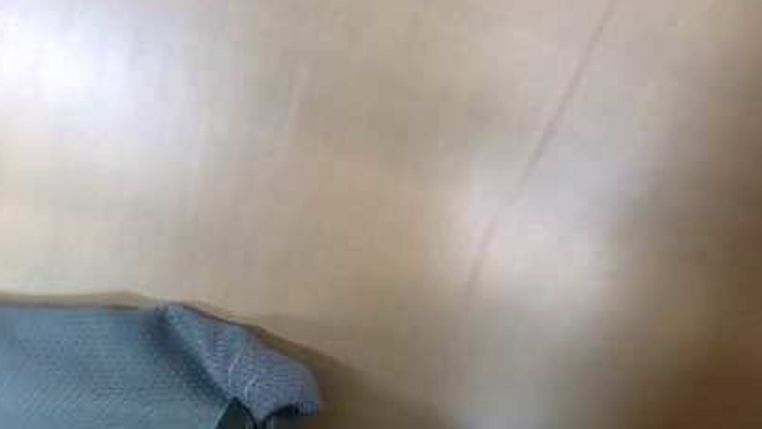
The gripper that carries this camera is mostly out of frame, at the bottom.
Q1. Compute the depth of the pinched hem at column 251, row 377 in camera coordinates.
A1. 0.139 m

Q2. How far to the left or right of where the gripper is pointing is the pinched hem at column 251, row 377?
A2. left by 0.002 m

